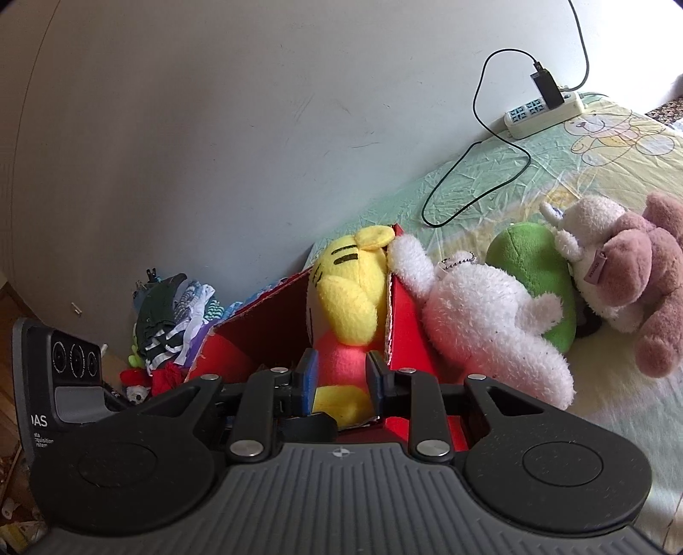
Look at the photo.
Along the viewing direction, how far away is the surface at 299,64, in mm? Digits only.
538

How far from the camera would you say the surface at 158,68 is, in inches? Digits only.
21.6

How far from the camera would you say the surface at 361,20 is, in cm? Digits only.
46.5

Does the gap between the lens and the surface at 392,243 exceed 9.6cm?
Yes.

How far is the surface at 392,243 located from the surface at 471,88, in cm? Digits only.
51.3

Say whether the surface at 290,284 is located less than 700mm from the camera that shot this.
Yes.

